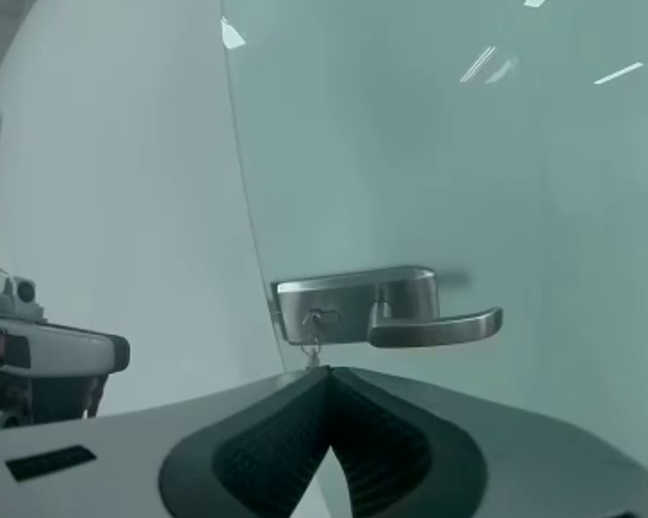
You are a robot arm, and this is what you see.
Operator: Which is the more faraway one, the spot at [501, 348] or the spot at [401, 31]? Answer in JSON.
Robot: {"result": "spot at [501, 348]"}
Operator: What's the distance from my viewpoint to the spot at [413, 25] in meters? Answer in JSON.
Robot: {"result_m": 0.214}
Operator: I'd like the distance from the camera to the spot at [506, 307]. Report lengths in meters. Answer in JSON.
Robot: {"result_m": 0.263}
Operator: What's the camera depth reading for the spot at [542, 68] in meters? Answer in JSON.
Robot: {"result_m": 0.194}
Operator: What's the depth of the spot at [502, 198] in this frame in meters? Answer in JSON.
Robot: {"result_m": 0.239}
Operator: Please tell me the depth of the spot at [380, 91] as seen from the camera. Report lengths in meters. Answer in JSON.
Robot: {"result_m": 0.238}
